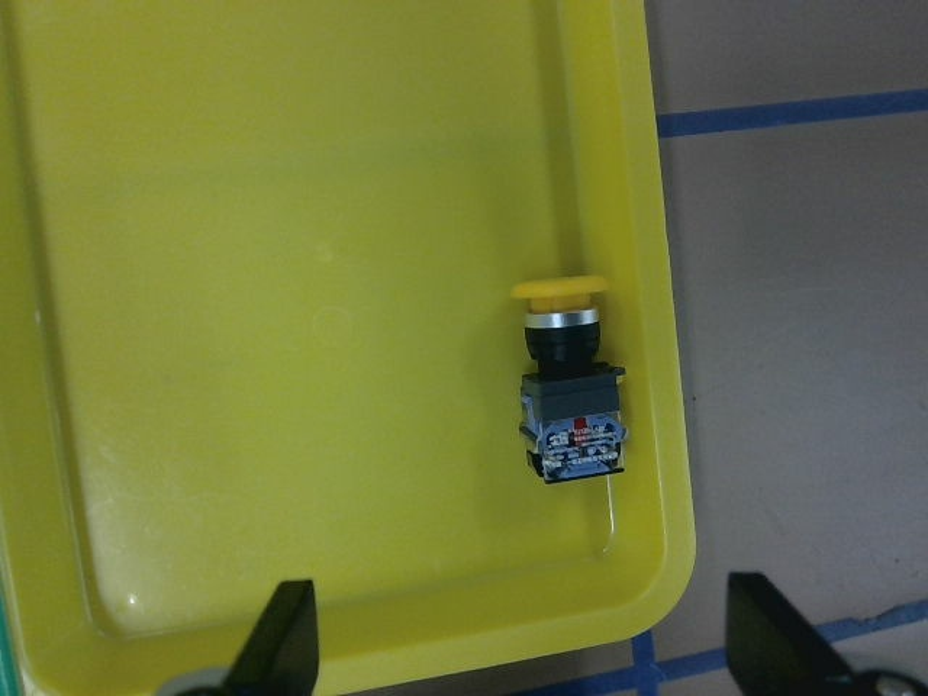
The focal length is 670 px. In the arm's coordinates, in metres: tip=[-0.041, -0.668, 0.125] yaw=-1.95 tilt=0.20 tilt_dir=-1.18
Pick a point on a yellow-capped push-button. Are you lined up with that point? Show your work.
Yellow-capped push-button: at (570, 386)
Where the gripper would land: (455, 495)
Gap right in the image ≈ 0.041 m
Gap up in the image ≈ 0.045 m
Image right, in the arm's axes = (cos(yaw), sin(yaw)) = (cos(-1.95), sin(-1.95)) = (-0.370, -0.929)
Image up, in the arm's axes = (-sin(yaw), cos(yaw)) = (0.929, -0.370)
Move = gap right × image right + gap up × image up = 0.041 × (-0.370, -0.929) + 0.045 × (0.929, -0.370) = (0.027, -0.055) m
New position = tip + move = (-0.041, -0.668) + (0.027, -0.055) = (-0.014, -0.723) m
Distance to move = √(0.027² + (-0.055)²) = 0.061 m
Lined up (within 0.02 m)? 0.061 ≥ 0.02, so no
